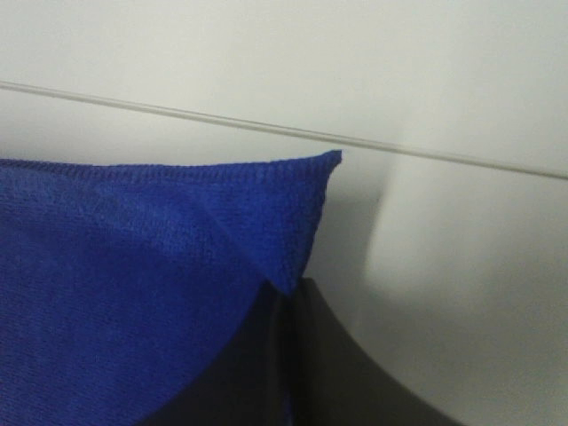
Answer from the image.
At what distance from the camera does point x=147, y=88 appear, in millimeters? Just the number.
189
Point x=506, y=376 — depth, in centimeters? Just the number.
13.8
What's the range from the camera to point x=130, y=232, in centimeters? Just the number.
16.0
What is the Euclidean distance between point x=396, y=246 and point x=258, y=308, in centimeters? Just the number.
7.1
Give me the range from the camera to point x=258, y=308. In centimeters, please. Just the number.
9.9
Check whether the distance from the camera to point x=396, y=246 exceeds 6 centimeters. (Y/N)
Y
